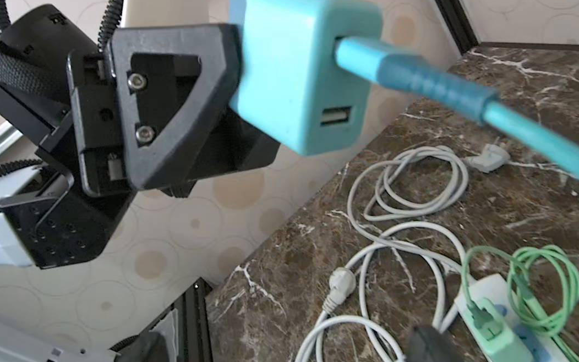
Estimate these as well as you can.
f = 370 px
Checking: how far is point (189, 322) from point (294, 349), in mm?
Measured point to point, point (189, 322) and point (294, 349) are 258 mm apart.
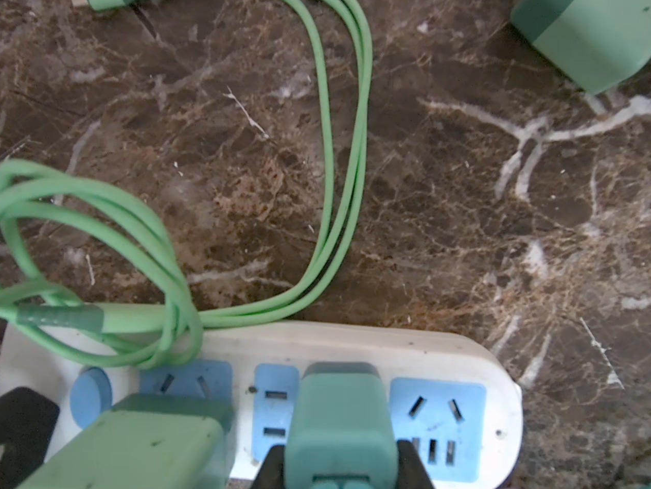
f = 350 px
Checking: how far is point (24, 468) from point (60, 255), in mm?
Measured point to point, point (24, 468) and point (60, 255) are 81 mm apart.
